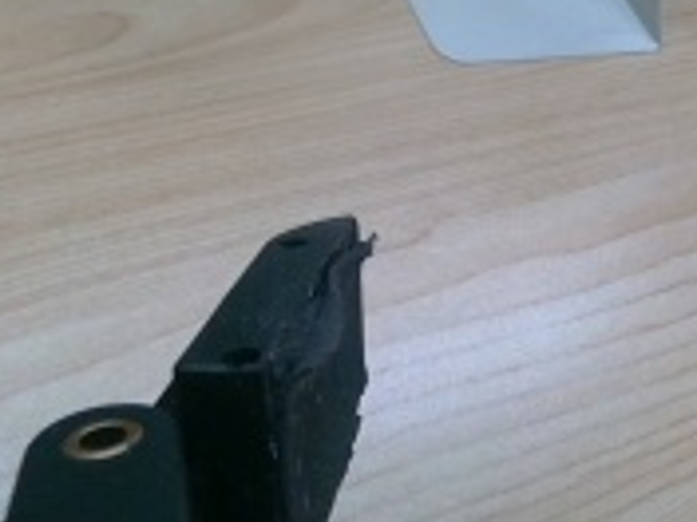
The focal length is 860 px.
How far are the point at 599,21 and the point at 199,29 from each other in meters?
0.135

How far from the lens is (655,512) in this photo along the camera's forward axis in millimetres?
185

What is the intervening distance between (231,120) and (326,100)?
2.8 cm

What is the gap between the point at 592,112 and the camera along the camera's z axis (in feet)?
0.855

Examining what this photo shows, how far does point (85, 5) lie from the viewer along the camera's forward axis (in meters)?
0.249

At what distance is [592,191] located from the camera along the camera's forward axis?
0.240 m

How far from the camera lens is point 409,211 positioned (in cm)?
22.5

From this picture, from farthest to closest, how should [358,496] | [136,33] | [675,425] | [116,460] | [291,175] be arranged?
[136,33] → [291,175] → [675,425] → [358,496] → [116,460]

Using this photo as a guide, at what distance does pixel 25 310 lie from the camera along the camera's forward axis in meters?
0.192

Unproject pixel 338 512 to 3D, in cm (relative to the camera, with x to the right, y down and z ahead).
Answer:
(-0.1, 5.0, 17.6)

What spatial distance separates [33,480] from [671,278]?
194 millimetres

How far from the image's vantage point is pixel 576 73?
10.70 inches

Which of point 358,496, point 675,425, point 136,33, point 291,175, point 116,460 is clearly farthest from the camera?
point 136,33

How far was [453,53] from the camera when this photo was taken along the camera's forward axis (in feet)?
0.869

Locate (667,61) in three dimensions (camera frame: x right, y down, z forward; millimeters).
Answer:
(111, -70, 285)

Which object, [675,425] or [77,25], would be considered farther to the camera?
[77,25]

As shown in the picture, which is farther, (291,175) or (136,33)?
(136,33)

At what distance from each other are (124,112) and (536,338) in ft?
0.390

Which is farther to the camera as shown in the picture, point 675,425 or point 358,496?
point 675,425

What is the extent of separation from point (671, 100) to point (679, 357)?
102 mm

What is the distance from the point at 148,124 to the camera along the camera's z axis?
0.748ft

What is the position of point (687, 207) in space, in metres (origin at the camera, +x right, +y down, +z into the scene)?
(0.100, -0.016, 0.243)

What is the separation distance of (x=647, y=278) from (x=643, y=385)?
1.33 inches
